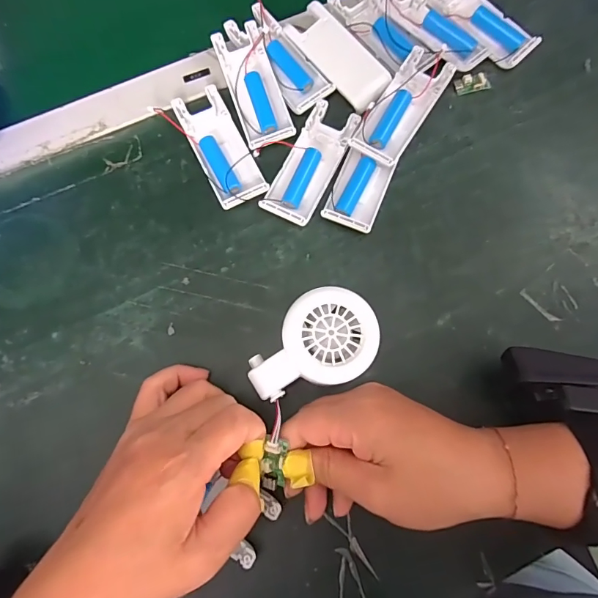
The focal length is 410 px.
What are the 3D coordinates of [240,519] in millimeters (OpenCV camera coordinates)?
(-30, 112, 219)

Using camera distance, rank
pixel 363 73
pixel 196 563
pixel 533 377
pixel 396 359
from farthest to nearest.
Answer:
1. pixel 363 73
2. pixel 396 359
3. pixel 533 377
4. pixel 196 563

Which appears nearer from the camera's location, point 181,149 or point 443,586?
point 443,586

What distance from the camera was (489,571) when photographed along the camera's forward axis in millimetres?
266

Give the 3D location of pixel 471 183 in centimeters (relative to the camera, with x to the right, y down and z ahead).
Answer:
(13.8, -9.3, 32.4)

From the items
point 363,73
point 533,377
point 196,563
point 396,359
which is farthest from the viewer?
point 363,73

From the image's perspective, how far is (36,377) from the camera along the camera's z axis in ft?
0.96

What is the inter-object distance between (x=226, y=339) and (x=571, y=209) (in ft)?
0.93

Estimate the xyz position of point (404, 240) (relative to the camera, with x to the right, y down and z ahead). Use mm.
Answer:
(80, -46, 312)

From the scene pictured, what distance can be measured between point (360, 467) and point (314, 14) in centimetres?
35.2

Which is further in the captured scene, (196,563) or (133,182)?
(133,182)

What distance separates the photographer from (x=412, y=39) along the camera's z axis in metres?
0.34

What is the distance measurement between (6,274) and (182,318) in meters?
0.14

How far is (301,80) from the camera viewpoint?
33.2 cm

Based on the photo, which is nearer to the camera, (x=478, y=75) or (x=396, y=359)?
(x=396, y=359)

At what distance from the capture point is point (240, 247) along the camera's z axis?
31.5cm

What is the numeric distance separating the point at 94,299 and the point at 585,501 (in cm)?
32.5

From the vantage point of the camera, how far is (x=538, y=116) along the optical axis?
33.7 cm

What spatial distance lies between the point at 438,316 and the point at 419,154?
0.440 feet

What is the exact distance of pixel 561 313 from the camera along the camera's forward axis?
0.30 m

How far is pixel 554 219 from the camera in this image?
1.036 feet

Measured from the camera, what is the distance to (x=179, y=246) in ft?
1.03

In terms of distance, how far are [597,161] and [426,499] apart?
0.984 feet
